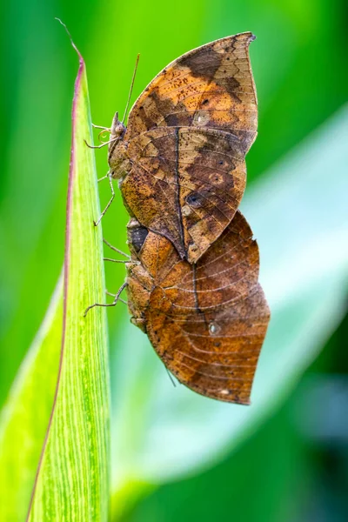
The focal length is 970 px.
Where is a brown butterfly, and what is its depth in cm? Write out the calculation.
Pixel: (189, 145)
Endpoints: (163, 236), (220, 39)
Size in the image = √((220 - 163)² + (236 - 39)²) = 205 px
True size ≈ 5.9 cm
Distance from the camera = focal length · true size / size in the image = 970 · 5.9 / 205 = 27.9 cm
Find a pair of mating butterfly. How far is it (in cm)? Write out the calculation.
Pixel: (194, 217)
Endpoints: (186, 56), (202, 392)
Size in the image = √((202 - 186)² + (392 - 56)²) = 336 px
True size ≈ 9.9 cm
Distance from the camera = focal length · true size / size in the image = 970 · 9.9 / 336 = 28.6 cm
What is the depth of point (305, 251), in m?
0.368
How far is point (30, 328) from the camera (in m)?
0.343
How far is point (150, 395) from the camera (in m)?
0.368
